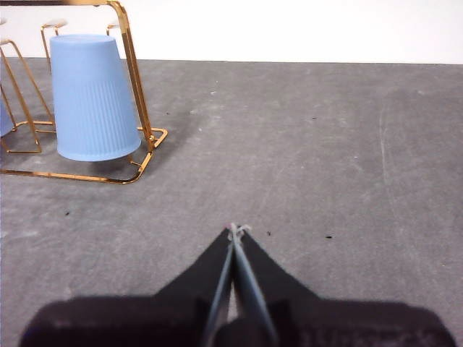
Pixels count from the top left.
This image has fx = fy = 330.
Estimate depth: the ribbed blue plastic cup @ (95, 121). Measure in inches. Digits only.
12.0

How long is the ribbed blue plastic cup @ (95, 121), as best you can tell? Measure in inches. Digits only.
4.5

